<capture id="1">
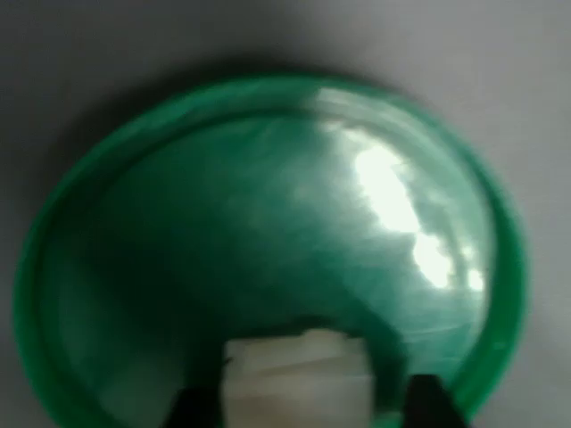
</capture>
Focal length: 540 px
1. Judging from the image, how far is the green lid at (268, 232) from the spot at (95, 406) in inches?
2.0 inches
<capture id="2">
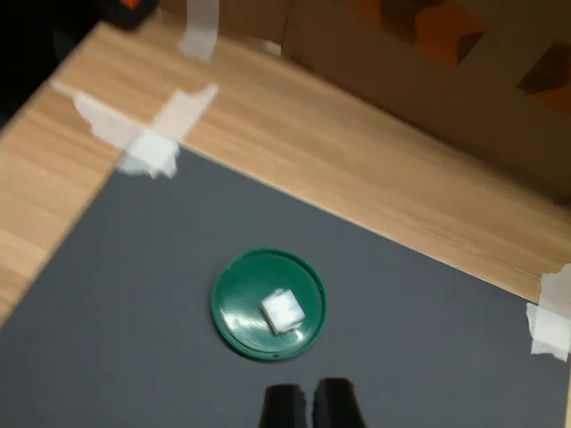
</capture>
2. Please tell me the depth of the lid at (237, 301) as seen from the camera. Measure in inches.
The lid at (237, 301) sits about 16.2 inches away.
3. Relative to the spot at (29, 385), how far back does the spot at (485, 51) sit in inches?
I'd say 3.3 inches.
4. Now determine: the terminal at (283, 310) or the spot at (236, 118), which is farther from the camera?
The farther one is the spot at (236, 118).
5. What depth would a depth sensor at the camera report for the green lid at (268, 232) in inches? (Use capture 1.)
Its depth is about 3.7 inches.
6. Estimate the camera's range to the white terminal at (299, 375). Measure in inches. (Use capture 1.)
It's about 3.7 inches away.
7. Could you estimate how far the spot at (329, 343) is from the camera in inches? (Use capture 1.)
Maybe 3.9 inches.
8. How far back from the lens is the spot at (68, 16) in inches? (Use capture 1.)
The depth is 3.2 inches.
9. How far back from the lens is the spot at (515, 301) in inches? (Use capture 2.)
I'd estimate 18.1 inches.
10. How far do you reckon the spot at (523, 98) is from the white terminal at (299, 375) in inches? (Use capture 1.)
Roughly 2.4 inches.
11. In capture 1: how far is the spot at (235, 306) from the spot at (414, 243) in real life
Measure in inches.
Roughly 1.4 inches.
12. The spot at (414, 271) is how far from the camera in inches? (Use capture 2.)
Maybe 18.0 inches.
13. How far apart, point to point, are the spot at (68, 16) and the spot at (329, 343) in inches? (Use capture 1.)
I'd say 2.7 inches.
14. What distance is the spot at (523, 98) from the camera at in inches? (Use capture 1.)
About 3.7 inches.
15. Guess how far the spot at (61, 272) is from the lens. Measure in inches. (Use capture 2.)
The depth is 15.8 inches.
